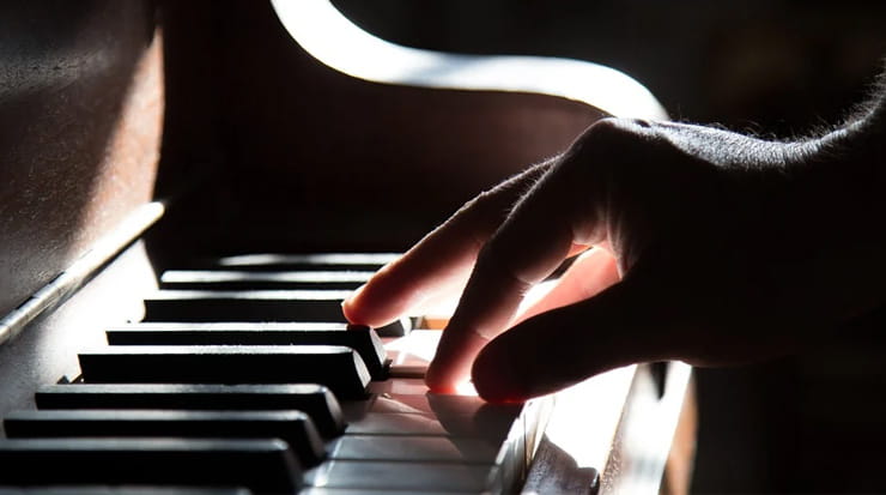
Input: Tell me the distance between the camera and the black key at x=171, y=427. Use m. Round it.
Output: 0.50
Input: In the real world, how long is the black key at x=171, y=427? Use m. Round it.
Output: 0.09
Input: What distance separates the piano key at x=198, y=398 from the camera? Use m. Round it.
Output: 0.52
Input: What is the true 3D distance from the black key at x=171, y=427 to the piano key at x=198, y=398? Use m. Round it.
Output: 0.02
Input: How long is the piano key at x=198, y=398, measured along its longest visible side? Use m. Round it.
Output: 0.09
